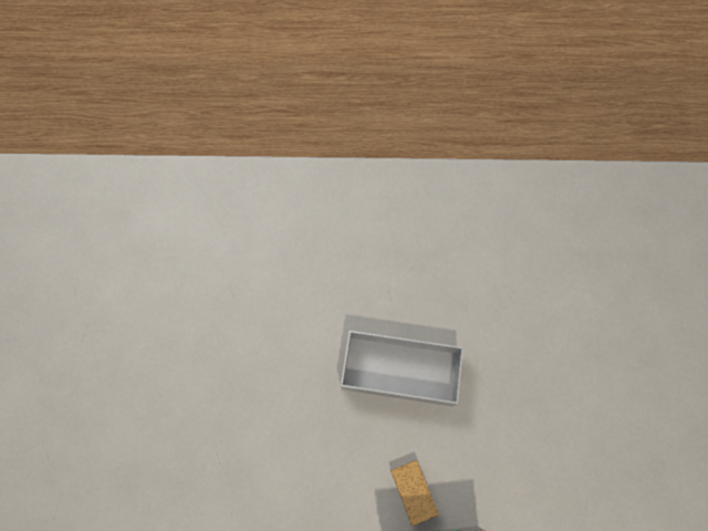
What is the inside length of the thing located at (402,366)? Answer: 122 mm
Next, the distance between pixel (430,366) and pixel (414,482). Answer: 126 mm
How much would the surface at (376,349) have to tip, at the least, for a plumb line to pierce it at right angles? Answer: 1°
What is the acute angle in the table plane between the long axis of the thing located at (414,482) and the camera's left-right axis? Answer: 69°
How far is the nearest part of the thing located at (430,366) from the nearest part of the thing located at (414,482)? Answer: 62 mm
